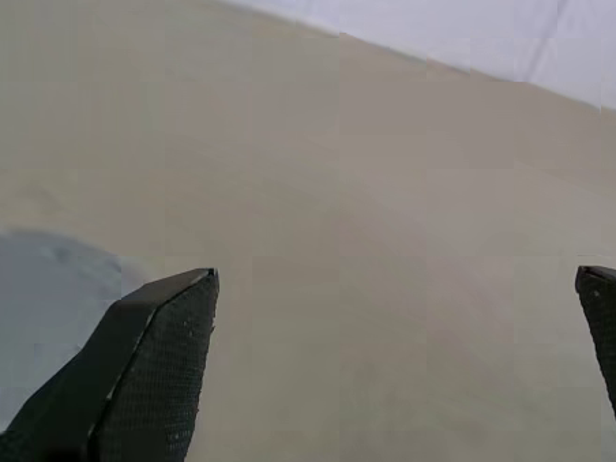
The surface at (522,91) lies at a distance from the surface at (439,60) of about 14 cm.
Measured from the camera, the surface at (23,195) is 24 cm away.
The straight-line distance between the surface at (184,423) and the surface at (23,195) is 20 cm.
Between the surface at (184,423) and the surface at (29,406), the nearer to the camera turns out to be the surface at (29,406).
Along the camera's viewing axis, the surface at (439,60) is 81 cm out.
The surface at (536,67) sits 83 cm from the camera.
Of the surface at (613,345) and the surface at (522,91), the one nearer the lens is the surface at (613,345).
